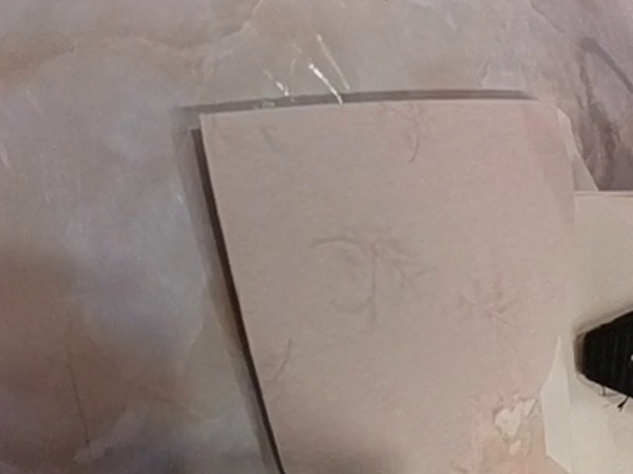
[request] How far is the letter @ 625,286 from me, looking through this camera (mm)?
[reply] 146 millimeters
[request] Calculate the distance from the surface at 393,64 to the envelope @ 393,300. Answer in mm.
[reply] 56 millimeters
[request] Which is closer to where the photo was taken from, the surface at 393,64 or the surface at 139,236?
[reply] The surface at 139,236
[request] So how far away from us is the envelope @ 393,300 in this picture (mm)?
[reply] 113 millimeters
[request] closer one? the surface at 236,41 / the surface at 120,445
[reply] The surface at 120,445
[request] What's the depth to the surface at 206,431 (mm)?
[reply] 89 millimeters
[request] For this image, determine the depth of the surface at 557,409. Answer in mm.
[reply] 145 millimeters
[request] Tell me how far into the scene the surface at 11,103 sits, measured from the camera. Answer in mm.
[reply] 76 millimeters
